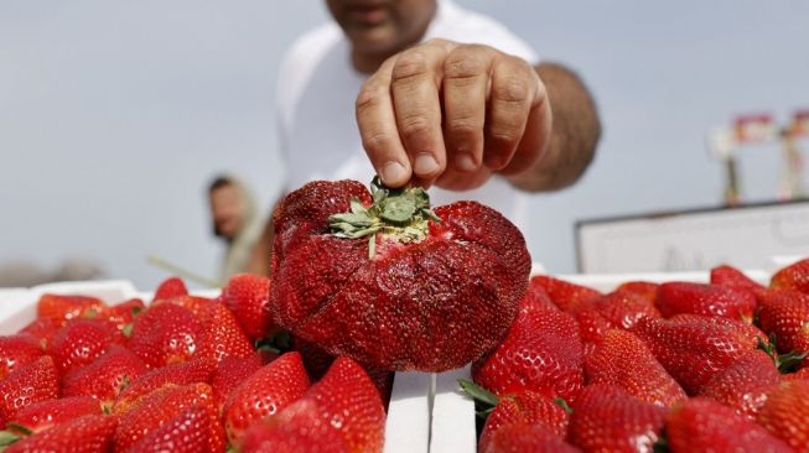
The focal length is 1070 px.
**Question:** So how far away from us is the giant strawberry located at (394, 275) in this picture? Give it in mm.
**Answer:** 498

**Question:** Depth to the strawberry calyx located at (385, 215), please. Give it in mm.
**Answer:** 515

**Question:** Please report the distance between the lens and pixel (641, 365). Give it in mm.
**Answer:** 522

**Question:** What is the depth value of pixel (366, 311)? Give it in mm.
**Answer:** 496

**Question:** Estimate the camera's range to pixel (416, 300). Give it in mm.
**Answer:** 495

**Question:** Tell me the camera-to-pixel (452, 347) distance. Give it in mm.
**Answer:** 508

